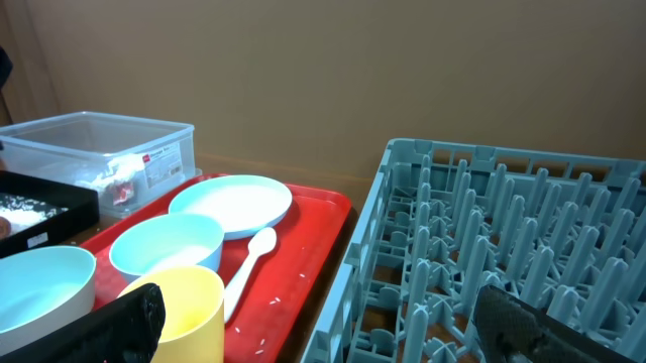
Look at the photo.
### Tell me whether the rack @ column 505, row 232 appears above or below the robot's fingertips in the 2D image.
The rack @ column 505, row 232 appears above the robot's fingertips in the 2D image.

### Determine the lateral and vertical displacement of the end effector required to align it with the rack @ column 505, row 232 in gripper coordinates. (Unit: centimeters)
Move the gripper 24.0 cm to the right and 16.7 cm down.

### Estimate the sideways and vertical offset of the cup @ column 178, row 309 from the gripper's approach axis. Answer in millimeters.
Aligning the claw with the cup @ column 178, row 309 in the end effector's frame takes 115 mm to the left and 132 mm down.

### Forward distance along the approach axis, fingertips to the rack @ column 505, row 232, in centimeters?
I'd say 28.8 cm.

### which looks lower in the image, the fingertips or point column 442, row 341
Point column 442, row 341 is lower in the image.

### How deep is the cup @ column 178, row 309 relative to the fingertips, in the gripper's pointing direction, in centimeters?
Around 12.2 cm forward.

